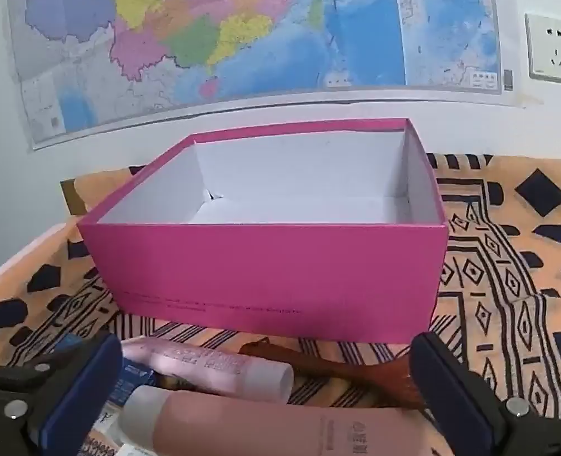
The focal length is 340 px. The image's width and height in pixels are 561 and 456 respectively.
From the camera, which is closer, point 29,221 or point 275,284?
point 275,284

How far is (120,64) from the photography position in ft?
1.57

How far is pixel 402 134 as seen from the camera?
380 mm

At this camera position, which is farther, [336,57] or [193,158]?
[193,158]

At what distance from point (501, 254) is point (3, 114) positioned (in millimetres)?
1030

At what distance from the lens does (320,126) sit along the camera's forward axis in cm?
40.4

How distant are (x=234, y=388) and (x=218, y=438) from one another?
0.05m

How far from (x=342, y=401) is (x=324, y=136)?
1.006ft

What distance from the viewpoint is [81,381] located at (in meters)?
0.07

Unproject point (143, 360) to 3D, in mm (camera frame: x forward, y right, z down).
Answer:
(221, -99, 96)

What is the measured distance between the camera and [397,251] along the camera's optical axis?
0.20m

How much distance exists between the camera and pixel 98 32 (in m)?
0.46

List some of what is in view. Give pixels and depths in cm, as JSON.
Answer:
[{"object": "pink box", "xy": [271, 273], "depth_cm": 23.0}]

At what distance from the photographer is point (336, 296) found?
0.23 meters

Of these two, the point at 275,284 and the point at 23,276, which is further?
the point at 23,276

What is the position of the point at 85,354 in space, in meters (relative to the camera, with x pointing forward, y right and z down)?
(0.082, -0.056, 0.036)

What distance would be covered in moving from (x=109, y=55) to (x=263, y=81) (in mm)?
283

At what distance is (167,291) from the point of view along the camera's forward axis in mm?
270
